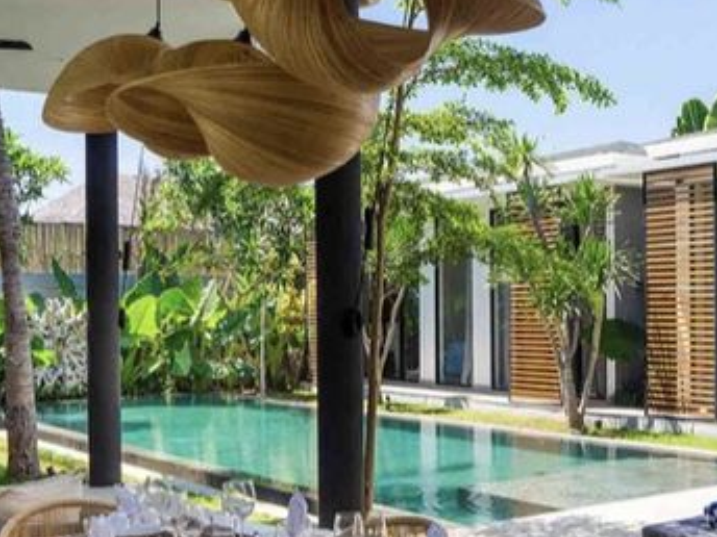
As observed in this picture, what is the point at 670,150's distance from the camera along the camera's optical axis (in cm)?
1391

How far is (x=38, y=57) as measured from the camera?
354 inches

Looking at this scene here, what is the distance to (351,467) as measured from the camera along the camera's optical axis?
638 cm

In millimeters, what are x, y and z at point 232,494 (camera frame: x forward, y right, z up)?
(4070, -445, -810)

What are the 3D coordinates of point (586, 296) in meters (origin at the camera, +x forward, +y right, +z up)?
(13.71, 2.83, -0.35)

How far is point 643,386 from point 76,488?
11793 millimetres

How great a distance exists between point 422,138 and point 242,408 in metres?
9.54

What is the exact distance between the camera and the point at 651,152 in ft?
46.6

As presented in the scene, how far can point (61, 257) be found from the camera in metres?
23.7

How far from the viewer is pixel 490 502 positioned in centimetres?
948

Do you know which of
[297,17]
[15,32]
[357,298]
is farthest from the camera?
[15,32]

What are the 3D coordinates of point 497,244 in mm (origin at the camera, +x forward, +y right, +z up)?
(10922, 1358, 234)

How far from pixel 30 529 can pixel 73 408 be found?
46.3ft

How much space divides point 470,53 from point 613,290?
749 centimetres

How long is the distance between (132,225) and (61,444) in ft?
33.0

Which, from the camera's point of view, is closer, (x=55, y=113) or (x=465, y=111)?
(x=55, y=113)

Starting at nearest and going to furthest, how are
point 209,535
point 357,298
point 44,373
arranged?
1. point 209,535
2. point 357,298
3. point 44,373

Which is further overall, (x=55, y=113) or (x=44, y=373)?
(x=44, y=373)

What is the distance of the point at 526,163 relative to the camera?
46.9 feet

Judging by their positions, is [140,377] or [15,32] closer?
[15,32]

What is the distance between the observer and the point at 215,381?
19.5m

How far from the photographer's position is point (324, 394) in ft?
21.1

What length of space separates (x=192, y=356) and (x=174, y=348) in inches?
13.7
